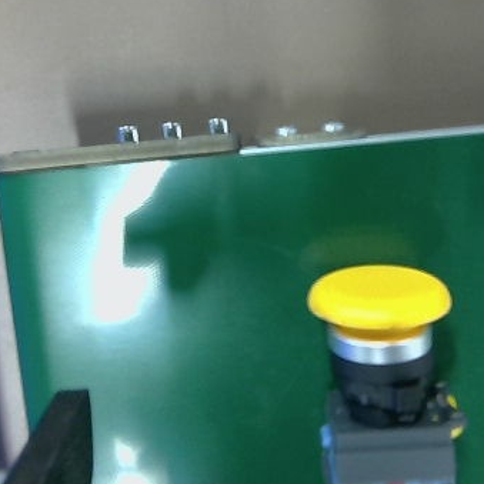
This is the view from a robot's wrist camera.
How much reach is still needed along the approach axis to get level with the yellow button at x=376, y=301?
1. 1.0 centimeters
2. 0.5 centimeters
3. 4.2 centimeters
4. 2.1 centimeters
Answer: 3
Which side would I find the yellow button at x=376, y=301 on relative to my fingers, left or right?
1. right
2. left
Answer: 1
